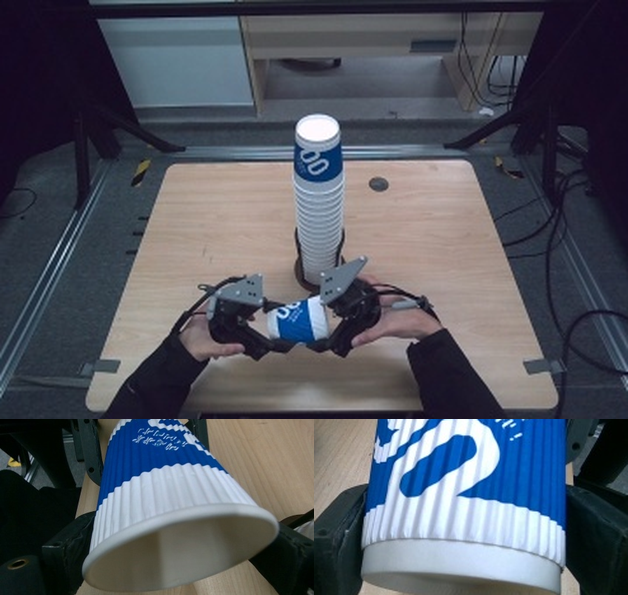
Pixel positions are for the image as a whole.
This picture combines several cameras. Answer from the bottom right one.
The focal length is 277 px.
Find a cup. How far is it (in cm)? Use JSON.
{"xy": [469, 461], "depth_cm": 6.4}
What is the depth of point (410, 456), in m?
0.068
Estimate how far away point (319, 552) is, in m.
0.065
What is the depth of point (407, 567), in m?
0.061
